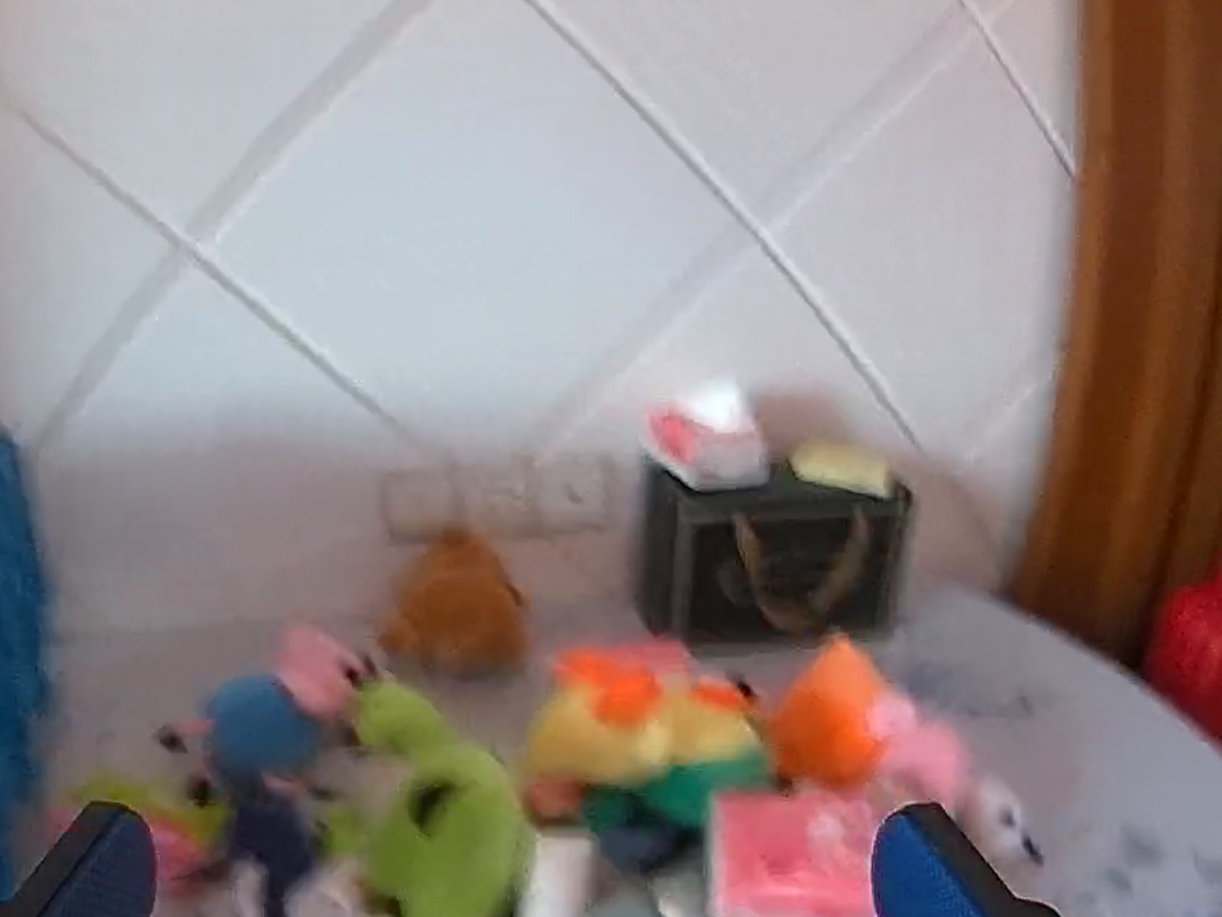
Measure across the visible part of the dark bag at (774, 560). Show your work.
Physical span ≈ 18.5 cm
Edges: (771, 471), (777, 643)
Span in pixels = √((777 - 771)² + (643 - 471)²) = 172 px
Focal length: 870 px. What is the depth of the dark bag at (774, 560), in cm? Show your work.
Depth = focal length × physical span / span in pixels = 870 × 18.5 / 172 = 93.6 cm
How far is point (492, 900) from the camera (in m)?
0.535
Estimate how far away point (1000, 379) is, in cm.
100.4
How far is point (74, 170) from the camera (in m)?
0.742
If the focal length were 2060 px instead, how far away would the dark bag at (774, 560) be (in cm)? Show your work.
Depth = focal length × physical span / span in pixels = 2060 × 18.5 / 172 = 221.6 cm
